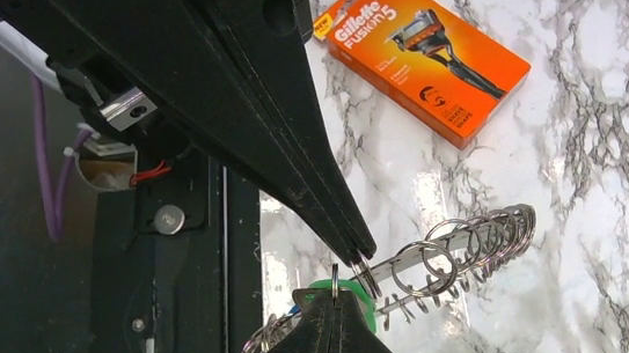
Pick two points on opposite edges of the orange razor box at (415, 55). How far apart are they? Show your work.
Real size ≈ 10.5 cm
Opposite edges: (387, 94), (448, 11)
Size in the image = √((448 − 387)² + (94 − 11)²) = 103 px
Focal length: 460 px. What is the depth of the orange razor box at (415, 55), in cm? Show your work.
Distance = focal length × real size / size in the image = 460 × 10.5 / 103 = 46.9 cm
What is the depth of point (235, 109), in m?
0.11
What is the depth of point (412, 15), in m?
0.45
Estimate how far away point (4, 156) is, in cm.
47.3
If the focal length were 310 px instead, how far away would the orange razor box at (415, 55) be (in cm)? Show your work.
Distance = focal length × real size / size in the image = 310 × 10.5 / 103 = 31.6 cm
